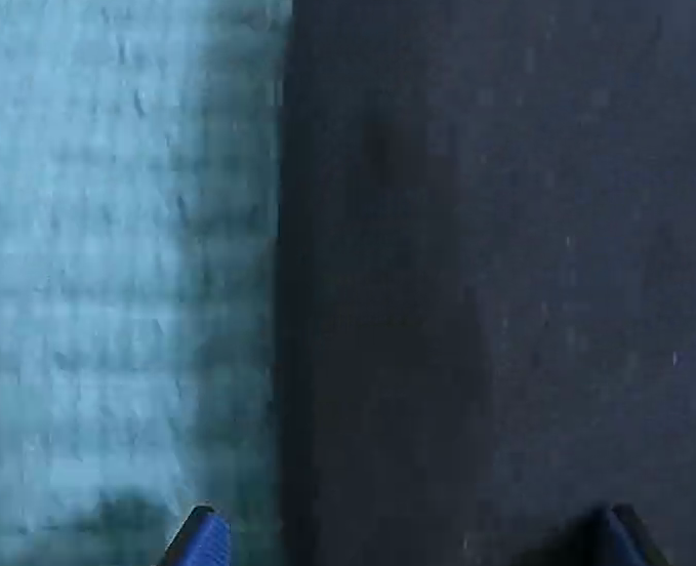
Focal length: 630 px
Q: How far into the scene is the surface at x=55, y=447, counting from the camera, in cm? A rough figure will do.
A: 13 cm
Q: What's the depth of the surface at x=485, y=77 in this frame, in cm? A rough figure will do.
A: 13 cm
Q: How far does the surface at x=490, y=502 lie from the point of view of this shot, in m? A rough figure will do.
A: 0.11 m
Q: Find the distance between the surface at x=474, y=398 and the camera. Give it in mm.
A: 117 mm
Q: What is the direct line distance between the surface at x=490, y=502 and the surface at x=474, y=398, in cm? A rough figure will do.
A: 2 cm
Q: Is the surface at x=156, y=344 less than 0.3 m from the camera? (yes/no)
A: yes
